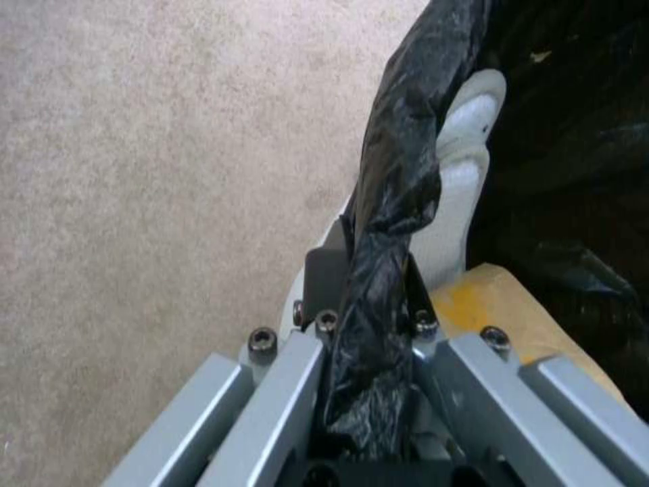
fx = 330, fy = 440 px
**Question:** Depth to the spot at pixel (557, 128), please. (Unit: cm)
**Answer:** 17.5 centimetres

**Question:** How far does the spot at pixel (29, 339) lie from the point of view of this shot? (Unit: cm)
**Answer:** 31.5 centimetres

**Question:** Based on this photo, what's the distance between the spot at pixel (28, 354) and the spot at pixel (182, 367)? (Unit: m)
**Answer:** 0.137 metres

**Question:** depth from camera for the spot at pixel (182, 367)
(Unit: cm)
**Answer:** 34.4 centimetres

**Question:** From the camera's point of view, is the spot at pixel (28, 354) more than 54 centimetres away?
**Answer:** no

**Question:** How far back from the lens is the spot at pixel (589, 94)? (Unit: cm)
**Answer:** 16.3 centimetres

